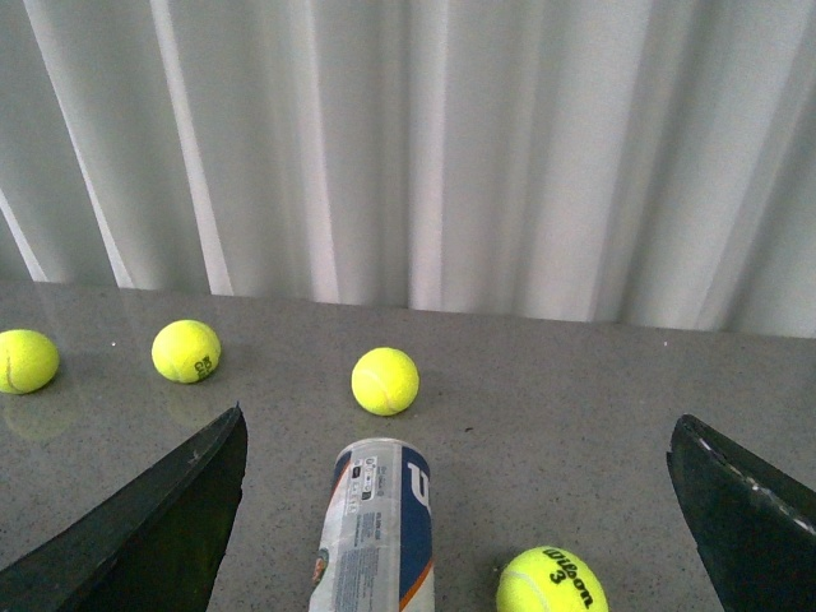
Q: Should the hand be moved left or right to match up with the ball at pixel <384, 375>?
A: Easy: left.
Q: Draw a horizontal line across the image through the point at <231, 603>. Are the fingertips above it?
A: Yes.
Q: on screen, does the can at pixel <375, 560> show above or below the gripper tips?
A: In the shot, the can at pixel <375, 560> is below the gripper tips.
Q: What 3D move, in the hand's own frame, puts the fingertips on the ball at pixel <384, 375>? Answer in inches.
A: You'd move 1.3 in left, 9.3 in down and 12.9 in forward.
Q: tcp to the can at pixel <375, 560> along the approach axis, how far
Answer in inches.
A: Close to 4.6 in.
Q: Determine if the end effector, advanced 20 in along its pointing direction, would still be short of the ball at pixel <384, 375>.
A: No.
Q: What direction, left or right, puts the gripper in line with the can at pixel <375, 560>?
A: Left, judging by the image.
